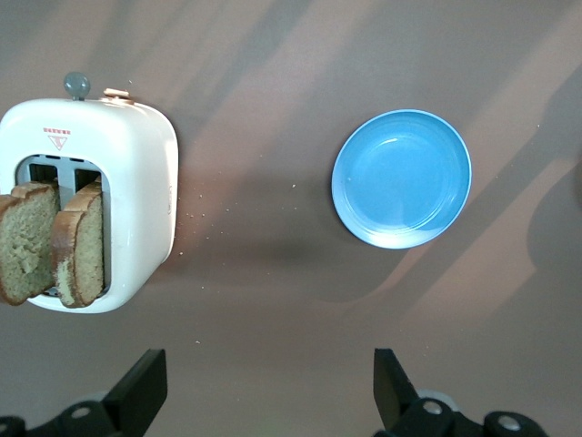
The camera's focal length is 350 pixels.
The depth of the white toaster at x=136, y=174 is 35.2 centimeters.
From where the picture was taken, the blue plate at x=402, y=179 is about 51.5 centimeters away.
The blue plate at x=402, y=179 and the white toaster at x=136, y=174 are 35.6 centimeters apart.
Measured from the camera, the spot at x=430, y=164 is 51.0 centimeters away.
